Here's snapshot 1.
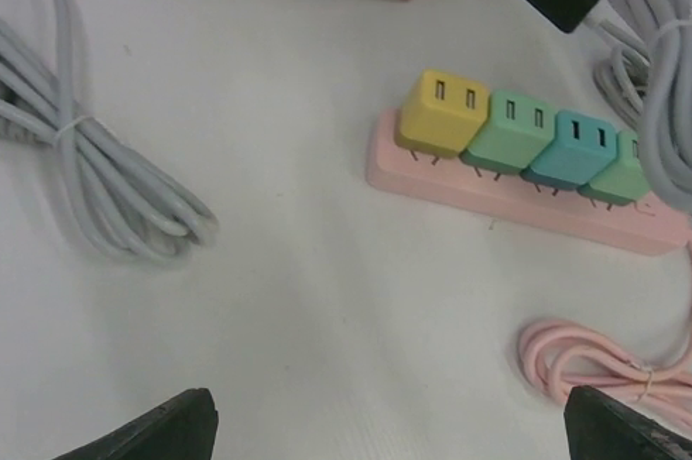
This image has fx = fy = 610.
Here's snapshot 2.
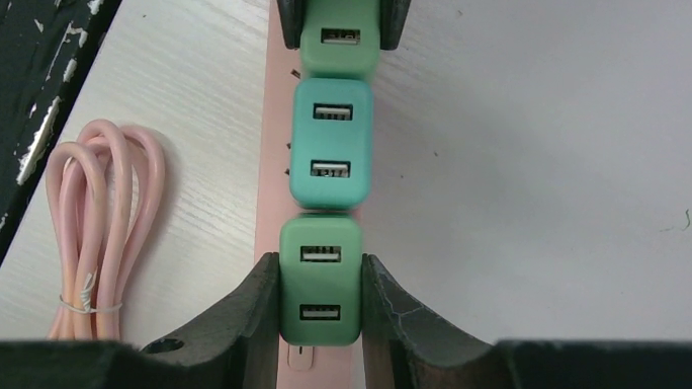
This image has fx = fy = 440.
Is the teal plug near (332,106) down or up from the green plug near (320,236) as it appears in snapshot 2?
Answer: up
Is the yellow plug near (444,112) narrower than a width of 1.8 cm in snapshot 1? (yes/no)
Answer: no
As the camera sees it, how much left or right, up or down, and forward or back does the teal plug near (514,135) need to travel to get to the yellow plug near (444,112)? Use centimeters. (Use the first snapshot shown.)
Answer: 4.1 cm left, 0.8 cm up and 1.5 cm back
